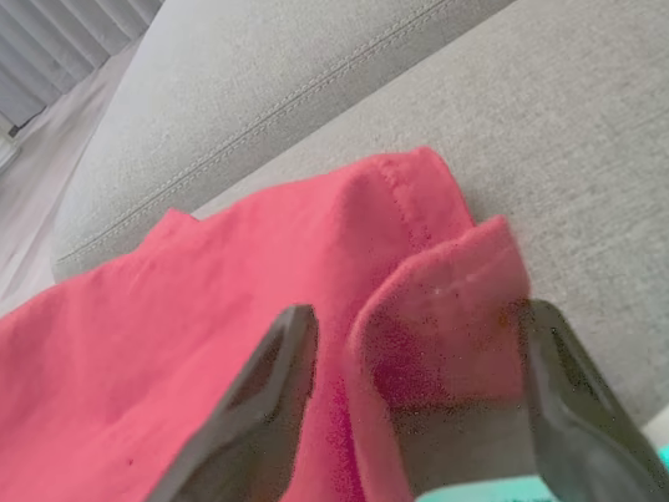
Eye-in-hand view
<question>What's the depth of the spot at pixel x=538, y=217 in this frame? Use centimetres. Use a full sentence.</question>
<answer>The range from the camera to the spot at pixel x=538, y=217 is 14.6 centimetres.</answer>
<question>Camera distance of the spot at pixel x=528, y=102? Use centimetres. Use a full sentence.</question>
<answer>Measured from the camera, the spot at pixel x=528, y=102 is 18.6 centimetres away.</answer>
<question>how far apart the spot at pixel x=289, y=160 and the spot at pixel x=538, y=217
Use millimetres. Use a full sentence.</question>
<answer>Measured in 3D, the distance from the spot at pixel x=289, y=160 to the spot at pixel x=538, y=217 is 162 millimetres.</answer>
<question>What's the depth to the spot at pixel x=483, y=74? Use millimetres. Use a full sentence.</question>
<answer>Relative to the camera, the spot at pixel x=483, y=74 sits at a depth of 222 millimetres.</answer>
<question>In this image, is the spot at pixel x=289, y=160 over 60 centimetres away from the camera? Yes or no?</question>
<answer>no</answer>
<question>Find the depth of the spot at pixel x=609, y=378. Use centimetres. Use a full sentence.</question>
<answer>The estimated depth of the spot at pixel x=609, y=378 from the camera is 10.8 centimetres.</answer>
